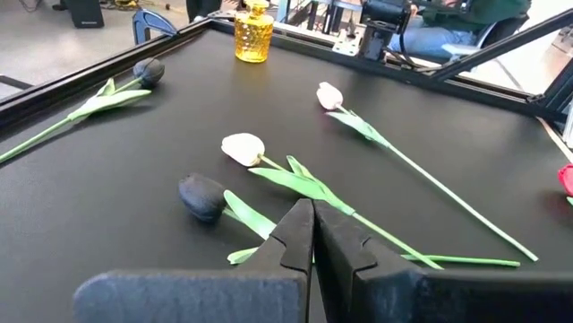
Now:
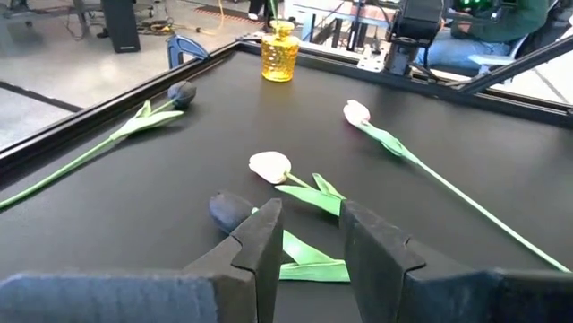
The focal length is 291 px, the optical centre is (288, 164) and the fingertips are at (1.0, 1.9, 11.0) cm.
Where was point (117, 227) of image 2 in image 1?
[78, 212]
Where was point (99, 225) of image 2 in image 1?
[58, 210]
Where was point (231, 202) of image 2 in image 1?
[202, 185]
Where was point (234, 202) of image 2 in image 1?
[205, 185]
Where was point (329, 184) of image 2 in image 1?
[302, 166]
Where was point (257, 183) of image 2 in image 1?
[229, 165]
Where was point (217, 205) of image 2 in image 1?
[187, 189]
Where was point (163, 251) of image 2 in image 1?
[129, 236]
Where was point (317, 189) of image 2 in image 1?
[290, 171]
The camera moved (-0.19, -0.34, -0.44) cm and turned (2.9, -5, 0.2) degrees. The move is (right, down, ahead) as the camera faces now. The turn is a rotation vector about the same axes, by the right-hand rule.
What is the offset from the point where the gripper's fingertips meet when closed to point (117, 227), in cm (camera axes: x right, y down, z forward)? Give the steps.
Same point in image 1: (78, 212)
Lens distortion: small
Corrected for the turn = (78, 212) rotated by (-2.9, 5, -0.2) degrees = (113, 225)
Parallax in x = 113 - 117 = -4 px, too small to triangulate
Depth: about 26.4 cm
Right of the camera = (x - centre x) * depth / focal length = (117 - 288) * 26.4 / 291 = -15.5 cm
Down from the camera = (y - centre y) * depth / focal length = (227 - 164) * 26.4 / 291 = 5.7 cm
Offset = (right, down, depth) - fingertips = (-15.5, 5.7, 26.4) - (1.0, 1.9, 11.0) = (-16.5, 3.8, 15.4) cm
Is that point where the fingertips would close? no
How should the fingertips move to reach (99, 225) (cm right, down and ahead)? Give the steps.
Same point in image 1: (58, 210)
Lens distortion: small
Corrected for the turn = (58, 210) rotated by (-2.9, 5, -0.2) degrees = (95, 223)
Parallax in x = 95 - 99 = -4 px, too small to triangulate
Depth: about 26.3 cm
Right of the camera = (x - centre x) * depth / focal length = (99 - 288) * 26.3 / 291 = -17.1 cm
Down from the camera = (y - centre y) * depth / focal length = (225 - 164) * 26.3 / 291 = 5.5 cm
Offset = (right, down, depth) - fingertips = (-17.1, 5.5, 26.3) - (1.0, 1.9, 11.0) = (-18.1, 3.6, 15.3) cm
Is that point where the fingertips would close? no
